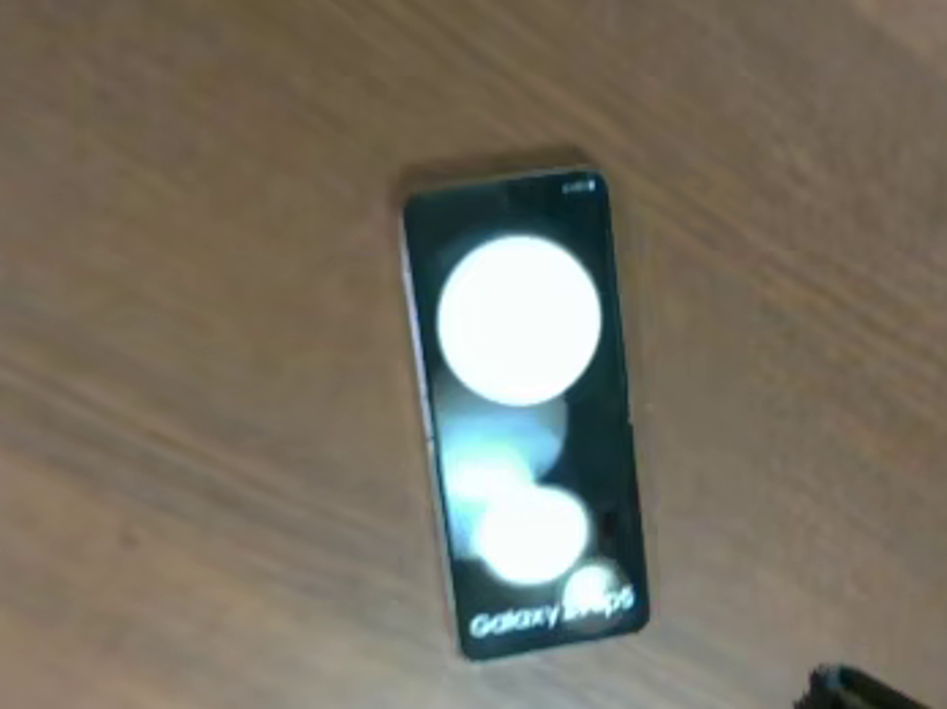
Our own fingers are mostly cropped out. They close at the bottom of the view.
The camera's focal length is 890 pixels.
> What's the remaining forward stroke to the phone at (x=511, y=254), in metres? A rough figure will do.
0.22 metres
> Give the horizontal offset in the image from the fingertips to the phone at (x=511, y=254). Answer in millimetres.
Right 38 millimetres
